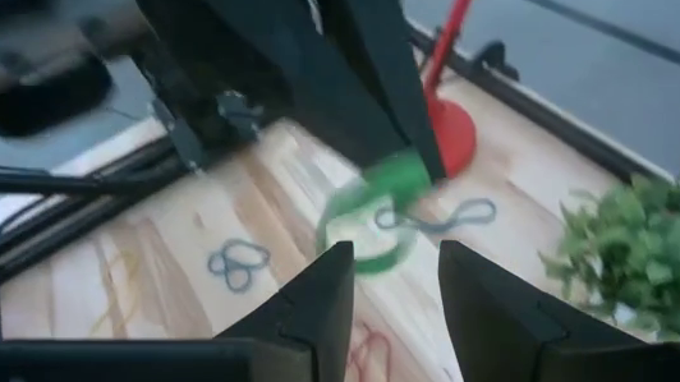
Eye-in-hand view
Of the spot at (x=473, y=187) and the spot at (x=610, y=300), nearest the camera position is the spot at (x=610, y=300).
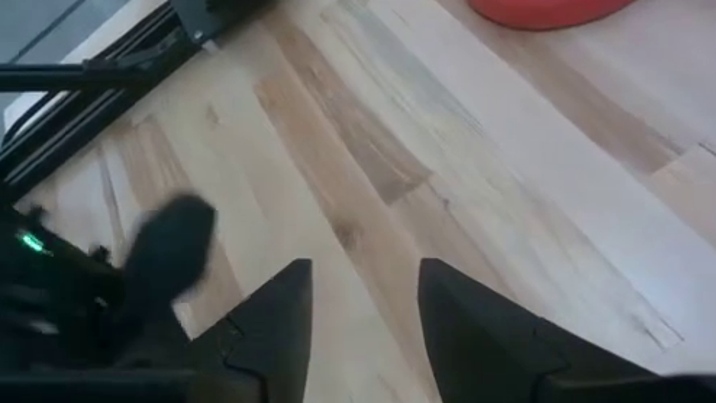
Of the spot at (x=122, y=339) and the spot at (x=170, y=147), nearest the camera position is the spot at (x=122, y=339).
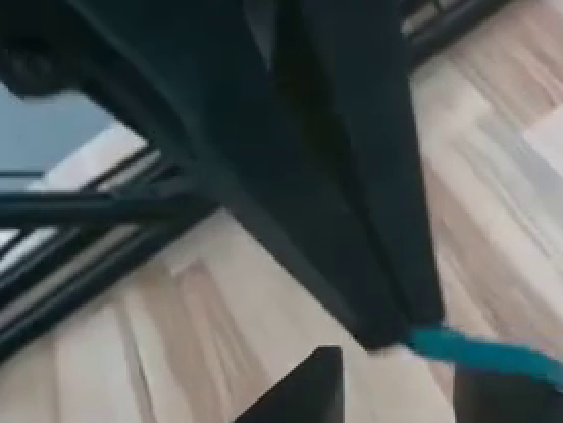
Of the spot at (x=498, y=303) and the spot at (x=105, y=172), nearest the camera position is the spot at (x=498, y=303).
